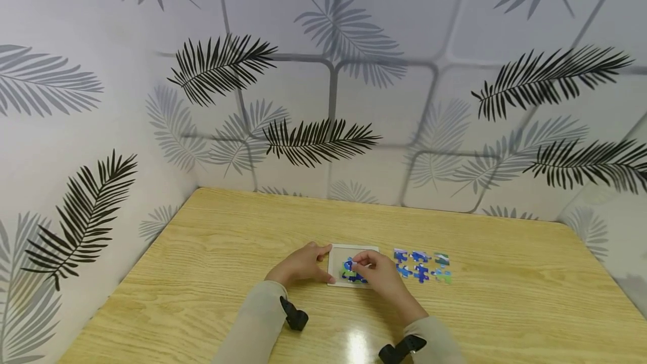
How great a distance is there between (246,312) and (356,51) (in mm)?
511

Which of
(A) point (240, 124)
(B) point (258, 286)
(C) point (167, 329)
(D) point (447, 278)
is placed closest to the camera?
(B) point (258, 286)

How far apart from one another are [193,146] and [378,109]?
45.8 centimetres

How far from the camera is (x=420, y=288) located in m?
0.523

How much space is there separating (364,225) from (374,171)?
0.151m

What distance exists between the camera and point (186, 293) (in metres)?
0.503

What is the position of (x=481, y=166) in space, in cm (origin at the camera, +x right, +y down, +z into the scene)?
(36.4, -4.0, 59.8)

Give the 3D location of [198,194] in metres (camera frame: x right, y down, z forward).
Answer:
(-0.344, 0.036, 0.723)

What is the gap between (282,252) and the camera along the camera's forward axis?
1.897 feet

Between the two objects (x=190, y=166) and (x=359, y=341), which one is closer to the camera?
(x=359, y=341)

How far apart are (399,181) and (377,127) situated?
0.173 m

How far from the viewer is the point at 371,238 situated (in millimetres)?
616

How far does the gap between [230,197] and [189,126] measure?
0.744ft

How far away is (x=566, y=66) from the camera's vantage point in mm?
449

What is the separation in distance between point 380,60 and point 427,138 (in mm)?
210

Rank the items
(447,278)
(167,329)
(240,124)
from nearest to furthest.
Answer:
(167,329) < (447,278) < (240,124)

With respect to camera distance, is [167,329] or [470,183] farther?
[470,183]

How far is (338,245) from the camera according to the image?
59.4cm

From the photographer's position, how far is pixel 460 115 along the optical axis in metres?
0.526

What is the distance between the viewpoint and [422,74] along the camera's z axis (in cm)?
48.6

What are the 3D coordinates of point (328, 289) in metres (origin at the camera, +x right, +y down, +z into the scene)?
(0.011, 0.232, 0.513)

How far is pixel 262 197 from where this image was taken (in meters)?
0.721

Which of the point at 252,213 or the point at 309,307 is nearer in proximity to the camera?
the point at 309,307
